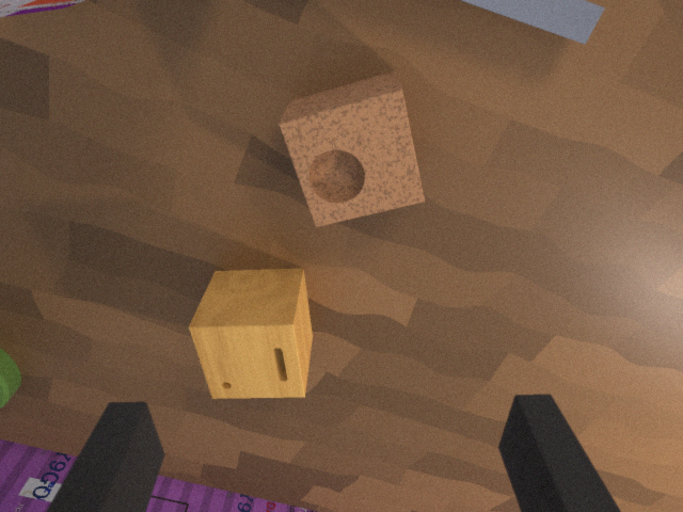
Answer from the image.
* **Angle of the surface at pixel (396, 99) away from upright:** 90 deg
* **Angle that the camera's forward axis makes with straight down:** 33 deg
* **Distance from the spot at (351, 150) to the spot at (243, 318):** 5.1 in
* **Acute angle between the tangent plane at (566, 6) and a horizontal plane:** 0 deg
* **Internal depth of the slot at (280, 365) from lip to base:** 0.4 in
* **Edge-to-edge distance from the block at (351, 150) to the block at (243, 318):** 2.5 in
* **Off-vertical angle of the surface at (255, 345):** 90 deg
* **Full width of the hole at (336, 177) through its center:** 1.2 in
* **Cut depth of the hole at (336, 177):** 0.4 in
